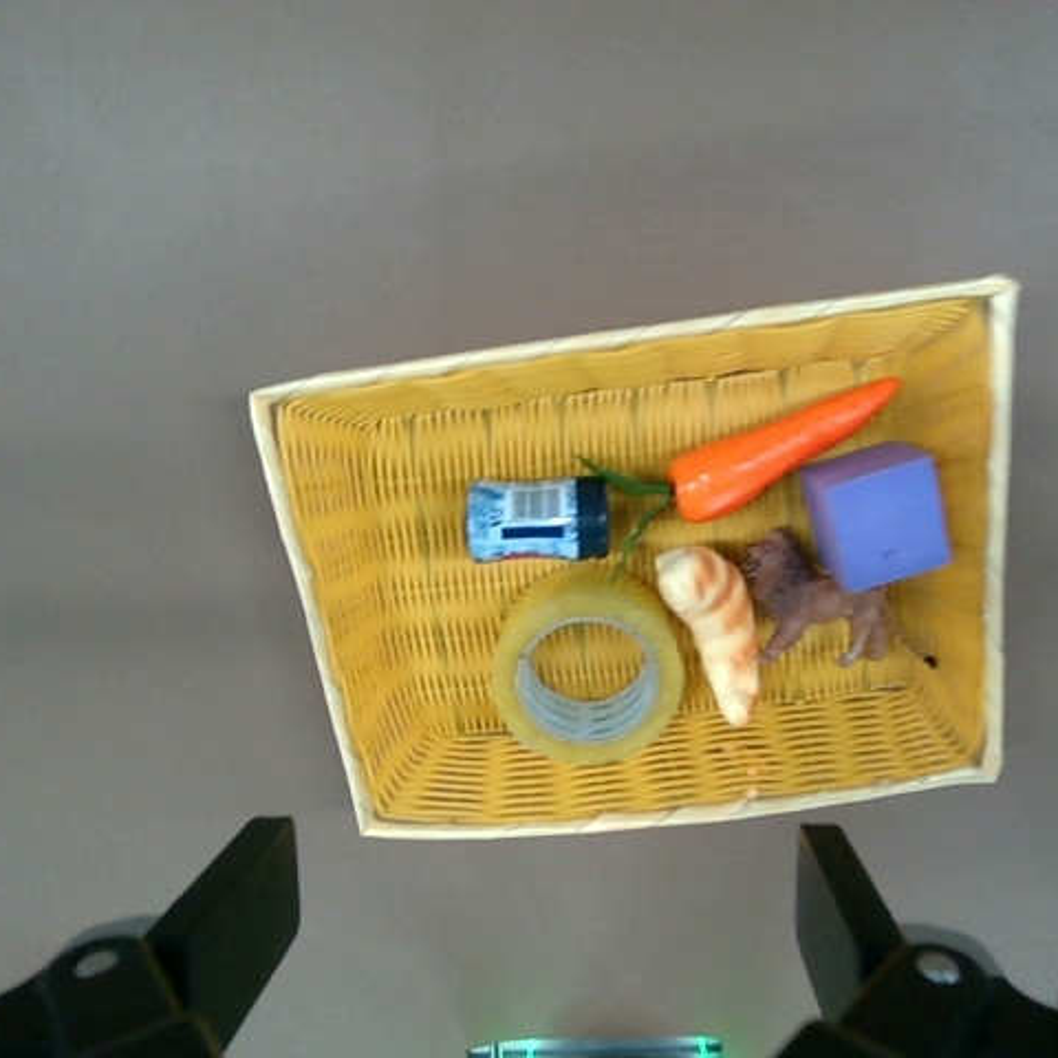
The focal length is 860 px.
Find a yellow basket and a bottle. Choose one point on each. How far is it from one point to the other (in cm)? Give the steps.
Yellow basket: pixel (322, 596), depth ~ 47.7 cm
Bottle: pixel (536, 521), depth ~ 46.9 cm
Gap across the image ~ 12.8 cm
Depth gap = 47.7 - 46.9 = 0.8 cm
Total distance = sqrt(gap across the image**2 + depth gap**2) = sqrt(12.8**2 + 0.8**2) = 12.8 cm
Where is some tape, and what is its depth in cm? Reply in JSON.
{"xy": [594, 666], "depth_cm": 54.6}
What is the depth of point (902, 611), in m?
0.53
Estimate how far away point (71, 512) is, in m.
0.51
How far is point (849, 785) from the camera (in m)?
0.51
